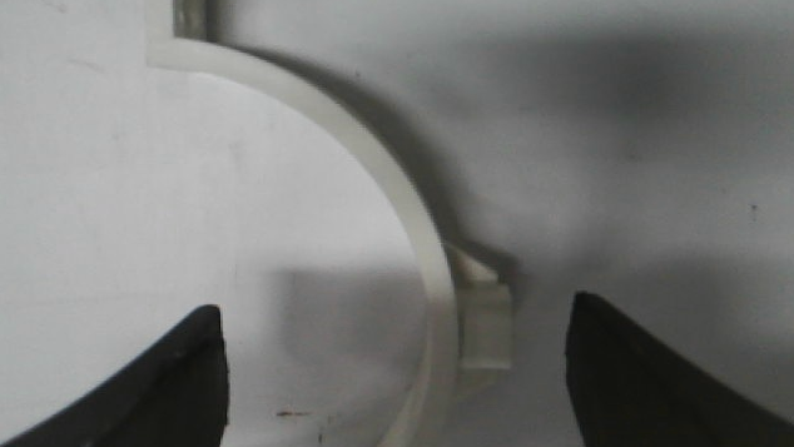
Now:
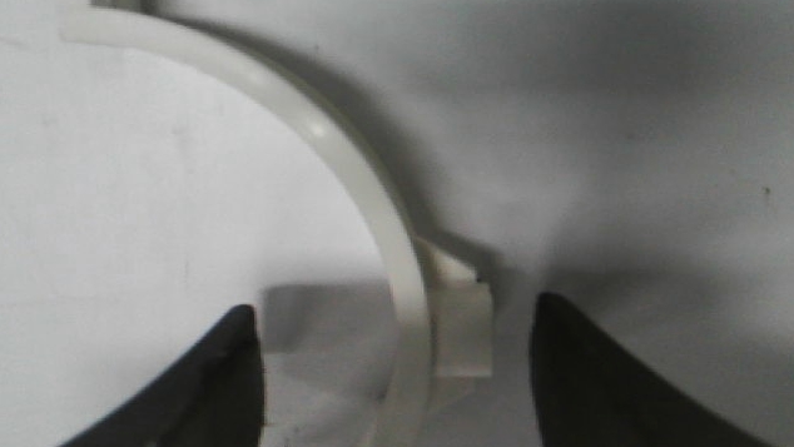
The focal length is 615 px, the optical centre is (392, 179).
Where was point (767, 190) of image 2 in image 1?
[753, 207]
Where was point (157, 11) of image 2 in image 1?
[221, 41]
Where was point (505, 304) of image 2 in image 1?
[521, 306]
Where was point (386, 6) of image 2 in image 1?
[420, 40]
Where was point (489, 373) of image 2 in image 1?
[508, 366]
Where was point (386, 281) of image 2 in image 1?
[418, 280]
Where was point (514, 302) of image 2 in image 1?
[529, 304]
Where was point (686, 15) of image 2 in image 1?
[682, 51]
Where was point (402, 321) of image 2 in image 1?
[433, 316]
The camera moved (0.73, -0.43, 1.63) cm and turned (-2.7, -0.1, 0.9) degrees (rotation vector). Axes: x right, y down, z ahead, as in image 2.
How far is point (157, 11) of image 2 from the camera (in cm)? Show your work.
Same point in image 1: (221, 41)
Lens distortion: small
With the camera's turn undone = (221, 41) rotated by (2.7, 0.1, -0.9) degrees = (218, 13)
Disparity in x = 218 − 157 = 61 px
Pixels from centre = 218 − 392 = -174 px
Depth = (focal length × move right − pixels from centre × move ahead) ÷ disparity = (615 × 0.73 − (-174) × 1.63) ÷ 61 = (448.95 − (-283.62)) ÷ 61 = 732.57 ÷ 61 = 12.0 cm
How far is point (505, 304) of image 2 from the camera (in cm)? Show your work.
Same point in image 1: (521, 306)
Lens distortion: small
With the camera's turn undone = (521, 306) rotated by (2.7, 0.1, -0.9) degrees = (523, 274)
Disparity in y = 274 − 304 = -30 px
Pixels from centre = 274 − 179 = 95 px
Depth = (focal length × move down − pixels from centre × move ahead) ÷ disparity = (615 × (-0.43) − 95 × 1.63) ÷ (-30) = (-264.45 − 154.85) ÷ (-30) = -419.3 ÷ (-30) = 14.0 cm
